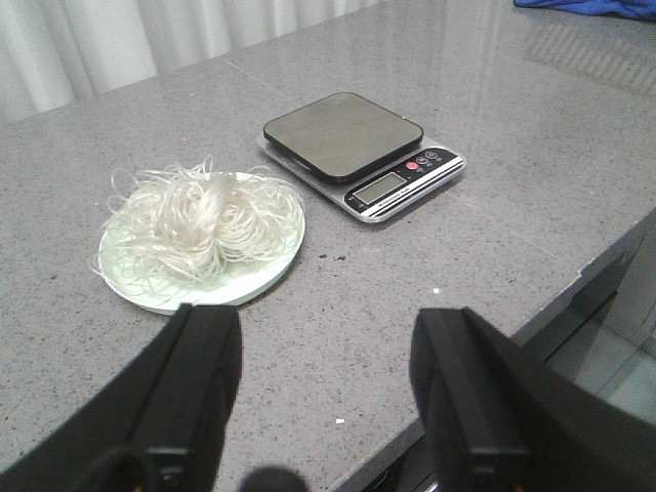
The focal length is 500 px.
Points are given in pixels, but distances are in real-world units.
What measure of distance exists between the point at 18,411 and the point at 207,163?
312 mm

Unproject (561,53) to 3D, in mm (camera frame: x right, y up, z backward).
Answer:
(349, 254, -761)

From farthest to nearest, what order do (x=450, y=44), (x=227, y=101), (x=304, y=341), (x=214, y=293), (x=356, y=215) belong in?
(x=450, y=44) → (x=227, y=101) → (x=356, y=215) → (x=214, y=293) → (x=304, y=341)

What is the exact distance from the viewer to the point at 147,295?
1.340 feet

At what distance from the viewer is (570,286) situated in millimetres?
418

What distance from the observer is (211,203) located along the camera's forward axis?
1.318ft

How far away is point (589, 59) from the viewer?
741 millimetres

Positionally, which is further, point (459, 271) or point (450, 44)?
point (450, 44)

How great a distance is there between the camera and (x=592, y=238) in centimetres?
45.8

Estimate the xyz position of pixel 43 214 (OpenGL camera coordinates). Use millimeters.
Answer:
(-294, 9, -522)

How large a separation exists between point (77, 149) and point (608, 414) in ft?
2.15

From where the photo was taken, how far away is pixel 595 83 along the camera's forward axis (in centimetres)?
68.4

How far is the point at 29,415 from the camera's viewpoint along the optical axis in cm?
35.0

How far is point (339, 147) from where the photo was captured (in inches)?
20.69

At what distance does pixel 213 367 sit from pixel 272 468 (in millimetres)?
258

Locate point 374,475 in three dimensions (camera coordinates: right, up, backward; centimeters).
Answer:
(3.0, -16.5, -33.1)

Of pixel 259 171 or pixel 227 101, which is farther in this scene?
pixel 227 101

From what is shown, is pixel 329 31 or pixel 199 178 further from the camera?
pixel 329 31

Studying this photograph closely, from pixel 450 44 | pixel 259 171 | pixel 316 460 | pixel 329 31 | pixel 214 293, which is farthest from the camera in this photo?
pixel 329 31

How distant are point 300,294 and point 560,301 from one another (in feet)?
0.70

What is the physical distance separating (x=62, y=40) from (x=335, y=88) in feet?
1.25

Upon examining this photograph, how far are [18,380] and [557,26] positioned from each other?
892mm

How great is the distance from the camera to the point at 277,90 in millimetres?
713
